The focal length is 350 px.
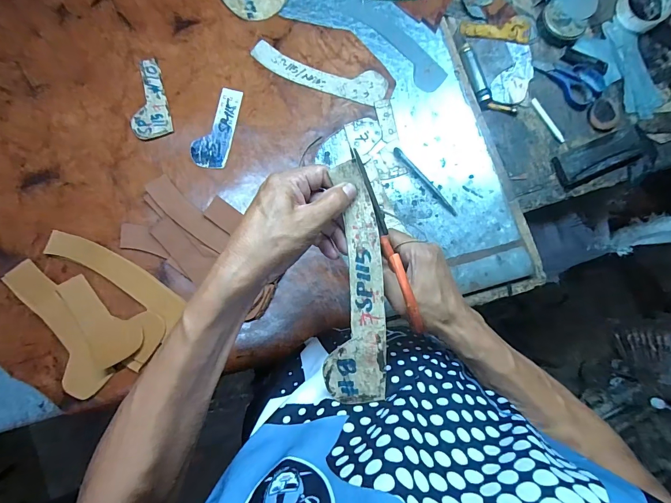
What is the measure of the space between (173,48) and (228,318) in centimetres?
46.5

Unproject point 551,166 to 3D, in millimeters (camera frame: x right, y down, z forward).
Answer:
(348, -137, 569)

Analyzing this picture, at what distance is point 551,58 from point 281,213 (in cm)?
60.2

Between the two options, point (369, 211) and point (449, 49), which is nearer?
point (369, 211)

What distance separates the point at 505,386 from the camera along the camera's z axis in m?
0.33

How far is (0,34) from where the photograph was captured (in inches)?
19.71

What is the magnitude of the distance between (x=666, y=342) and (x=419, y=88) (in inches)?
54.24

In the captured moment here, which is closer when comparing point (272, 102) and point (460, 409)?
point (460, 409)

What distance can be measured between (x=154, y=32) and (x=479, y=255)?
58.3 cm

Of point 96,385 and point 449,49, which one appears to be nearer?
point 96,385

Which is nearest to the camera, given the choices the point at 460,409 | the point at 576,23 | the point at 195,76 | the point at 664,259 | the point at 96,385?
the point at 460,409

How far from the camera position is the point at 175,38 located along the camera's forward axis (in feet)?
1.74

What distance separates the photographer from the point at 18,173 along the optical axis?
478 millimetres

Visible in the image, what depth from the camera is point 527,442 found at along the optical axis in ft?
0.80

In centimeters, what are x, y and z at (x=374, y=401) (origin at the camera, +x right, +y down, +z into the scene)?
(3.4, 12.8, 30.2)

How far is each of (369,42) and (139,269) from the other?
480mm

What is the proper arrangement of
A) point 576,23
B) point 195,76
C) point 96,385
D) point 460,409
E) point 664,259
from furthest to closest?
point 664,259, point 576,23, point 195,76, point 96,385, point 460,409

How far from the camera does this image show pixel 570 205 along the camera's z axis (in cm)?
93.3

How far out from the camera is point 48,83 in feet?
1.65

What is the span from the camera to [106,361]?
1.462ft

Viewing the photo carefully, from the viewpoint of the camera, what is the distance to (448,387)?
1.002 feet

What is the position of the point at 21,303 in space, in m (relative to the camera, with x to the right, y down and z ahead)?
(-0.404, 0.067, 0.454)

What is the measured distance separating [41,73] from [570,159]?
31.59 inches
